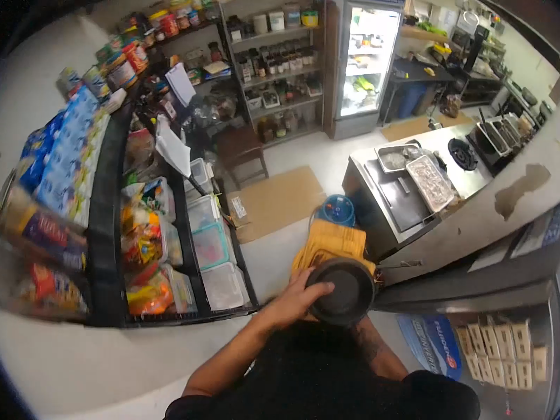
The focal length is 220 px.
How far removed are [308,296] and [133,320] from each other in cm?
38.4

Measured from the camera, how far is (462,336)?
26.0 centimetres

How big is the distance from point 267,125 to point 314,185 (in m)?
0.740

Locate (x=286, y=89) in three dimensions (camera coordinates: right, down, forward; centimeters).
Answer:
(4.3, -112.6, 178.7)

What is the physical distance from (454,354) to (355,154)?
1.088m

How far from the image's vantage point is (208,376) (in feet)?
0.944

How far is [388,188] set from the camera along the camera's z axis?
104.7 centimetres

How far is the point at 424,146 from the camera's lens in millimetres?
1206

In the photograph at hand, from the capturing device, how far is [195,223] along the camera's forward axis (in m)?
1.208

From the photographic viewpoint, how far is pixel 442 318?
33.5cm

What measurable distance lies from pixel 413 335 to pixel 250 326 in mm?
511

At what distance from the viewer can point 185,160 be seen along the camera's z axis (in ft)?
3.237

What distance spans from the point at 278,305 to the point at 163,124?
36.87 inches

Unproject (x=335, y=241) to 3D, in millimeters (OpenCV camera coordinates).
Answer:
(140, 79, 526)

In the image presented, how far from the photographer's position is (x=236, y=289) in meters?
0.975

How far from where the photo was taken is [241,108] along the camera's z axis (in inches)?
67.94

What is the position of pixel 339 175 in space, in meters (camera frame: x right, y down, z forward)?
(0.569, -0.340, 2.024)

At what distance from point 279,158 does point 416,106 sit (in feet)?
6.038
